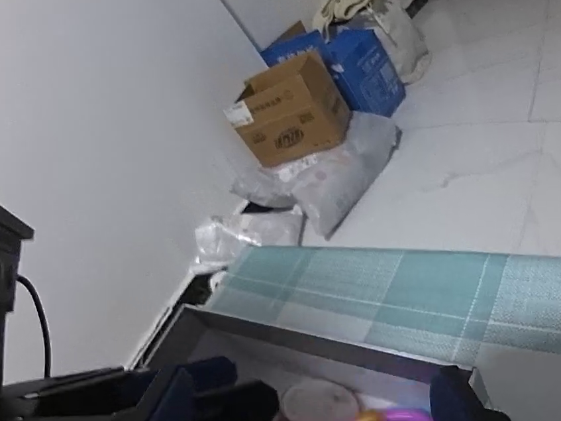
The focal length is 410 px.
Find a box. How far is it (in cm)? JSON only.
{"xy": [289, 111], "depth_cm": 99.2}
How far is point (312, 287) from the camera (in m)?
0.291
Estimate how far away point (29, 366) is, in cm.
79.1
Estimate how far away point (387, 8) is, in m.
1.181
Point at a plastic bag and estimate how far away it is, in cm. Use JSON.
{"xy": [222, 240], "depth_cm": 104.4}
